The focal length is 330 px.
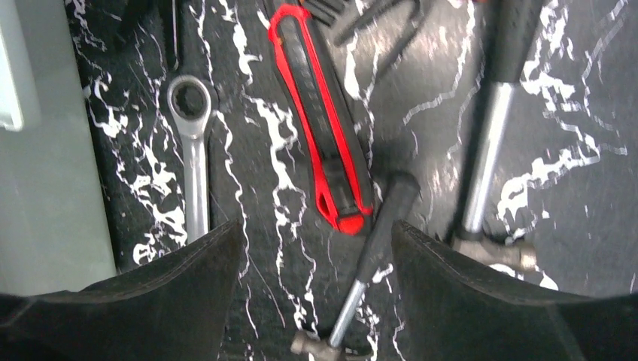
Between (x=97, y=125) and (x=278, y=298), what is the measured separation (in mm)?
194

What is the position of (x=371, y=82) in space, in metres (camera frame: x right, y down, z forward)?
(0.031, -0.062, 0.198)

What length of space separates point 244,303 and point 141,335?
222 millimetres

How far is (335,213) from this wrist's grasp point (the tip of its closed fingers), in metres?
0.066

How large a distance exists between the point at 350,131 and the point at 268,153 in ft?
0.200

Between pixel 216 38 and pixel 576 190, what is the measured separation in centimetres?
24.2

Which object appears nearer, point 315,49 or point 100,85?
point 315,49

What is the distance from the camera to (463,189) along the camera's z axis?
0.209 m

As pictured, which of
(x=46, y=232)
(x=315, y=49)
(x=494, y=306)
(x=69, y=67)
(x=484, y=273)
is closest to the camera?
(x=494, y=306)

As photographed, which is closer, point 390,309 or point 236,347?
point 390,309

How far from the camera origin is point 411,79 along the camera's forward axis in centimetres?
19.4

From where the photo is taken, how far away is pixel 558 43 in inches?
6.84

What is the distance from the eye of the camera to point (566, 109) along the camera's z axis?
18.3 centimetres

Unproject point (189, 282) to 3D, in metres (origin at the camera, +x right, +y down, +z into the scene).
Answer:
(-0.035, 0.027, 0.088)

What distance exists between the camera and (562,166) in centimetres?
19.3

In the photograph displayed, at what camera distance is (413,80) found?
0.194 metres

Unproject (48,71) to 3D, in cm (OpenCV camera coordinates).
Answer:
(-16.7, -6.9, 19.8)

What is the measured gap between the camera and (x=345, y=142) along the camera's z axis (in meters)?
0.195

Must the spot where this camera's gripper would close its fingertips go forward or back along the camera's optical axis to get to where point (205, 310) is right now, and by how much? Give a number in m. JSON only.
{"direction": "back", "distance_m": 0.049}

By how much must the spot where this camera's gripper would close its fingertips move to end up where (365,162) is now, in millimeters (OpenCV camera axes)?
(37, -31, 58)

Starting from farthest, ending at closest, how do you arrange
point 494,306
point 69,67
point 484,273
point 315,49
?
point 69,67
point 315,49
point 484,273
point 494,306

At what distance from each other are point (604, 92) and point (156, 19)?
0.886ft

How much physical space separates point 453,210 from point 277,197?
0.396 ft

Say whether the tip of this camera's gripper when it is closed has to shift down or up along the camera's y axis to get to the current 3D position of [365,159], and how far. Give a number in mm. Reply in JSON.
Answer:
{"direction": "up", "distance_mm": 34}

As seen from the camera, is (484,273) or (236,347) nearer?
(484,273)

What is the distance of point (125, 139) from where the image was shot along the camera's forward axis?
0.801 ft

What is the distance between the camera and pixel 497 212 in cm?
20.9
